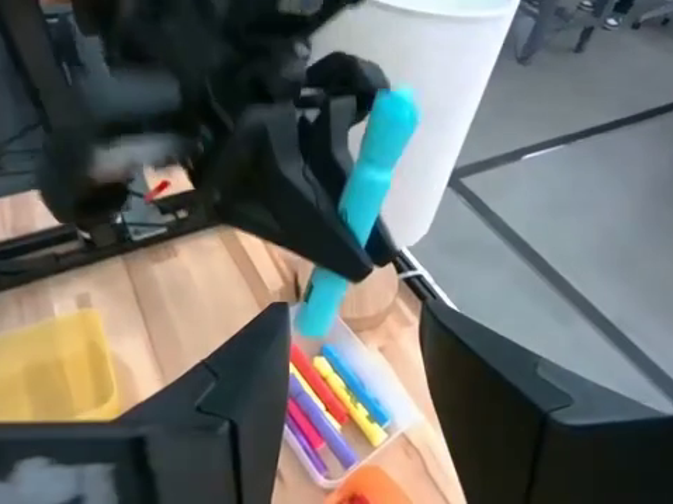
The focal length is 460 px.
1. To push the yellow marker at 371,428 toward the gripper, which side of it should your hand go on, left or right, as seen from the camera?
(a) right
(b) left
a
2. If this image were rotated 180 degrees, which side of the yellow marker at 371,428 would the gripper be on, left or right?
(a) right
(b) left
a
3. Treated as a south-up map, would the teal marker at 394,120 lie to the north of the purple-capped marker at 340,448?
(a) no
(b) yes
a
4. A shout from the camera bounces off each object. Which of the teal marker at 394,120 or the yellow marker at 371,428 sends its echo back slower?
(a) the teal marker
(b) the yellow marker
b
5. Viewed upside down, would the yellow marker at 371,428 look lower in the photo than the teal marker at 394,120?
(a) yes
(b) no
b
